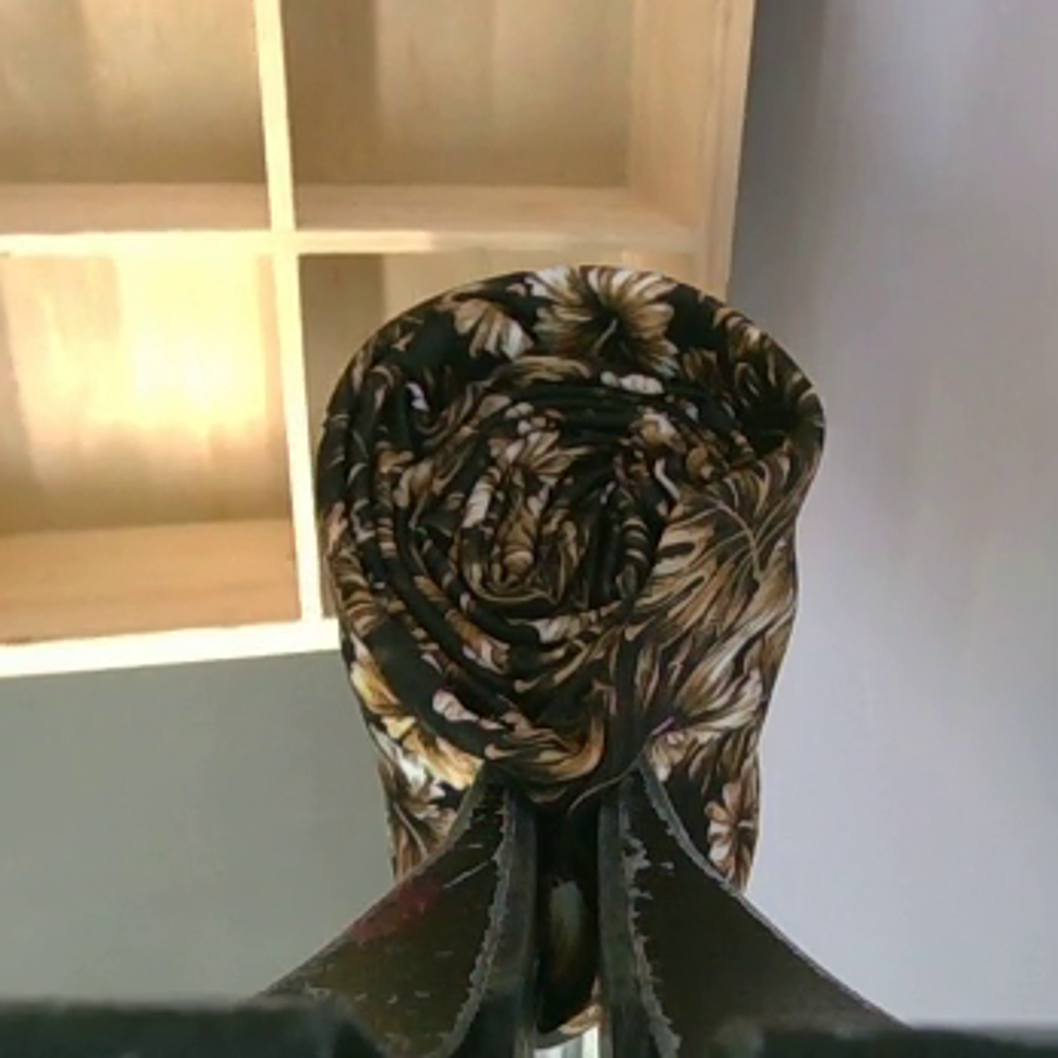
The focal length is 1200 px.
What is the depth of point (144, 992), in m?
0.333
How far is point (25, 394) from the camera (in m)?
0.248
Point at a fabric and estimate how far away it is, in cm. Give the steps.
Location: (568, 455)
Endpoints: (330, 567), (794, 579)
Apparent size = sqrt((794 - 330)^2 + (579 - 567)^2) = 464 px
True size: about 5.3 cm
Depth = focal length * true size / apparent size = 1200 * 5.3 / 464 = 13.7 cm
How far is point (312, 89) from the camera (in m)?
0.234
